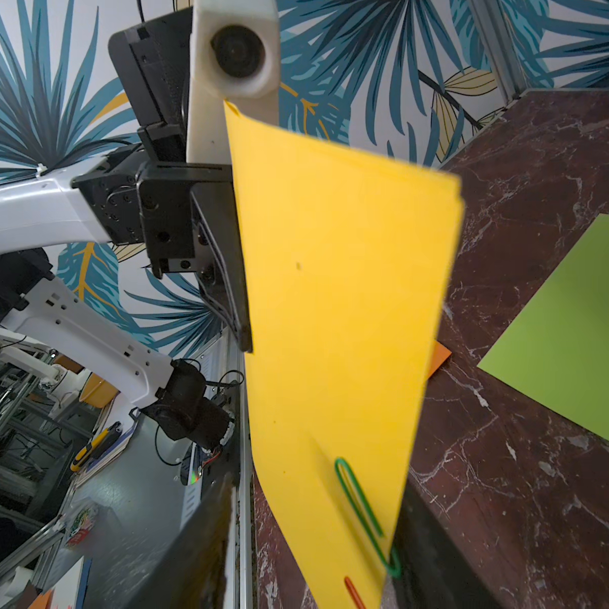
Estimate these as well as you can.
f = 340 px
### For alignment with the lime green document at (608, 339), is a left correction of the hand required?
no

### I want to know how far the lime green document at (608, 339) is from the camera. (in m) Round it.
0.30

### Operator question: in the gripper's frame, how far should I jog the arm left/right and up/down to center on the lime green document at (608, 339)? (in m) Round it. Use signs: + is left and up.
(-0.26, -0.07)

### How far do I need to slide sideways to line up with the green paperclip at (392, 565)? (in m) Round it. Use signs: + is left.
-0.02

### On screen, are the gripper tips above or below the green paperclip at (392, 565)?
above

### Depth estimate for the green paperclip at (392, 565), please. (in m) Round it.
0.08

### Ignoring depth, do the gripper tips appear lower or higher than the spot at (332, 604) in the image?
higher

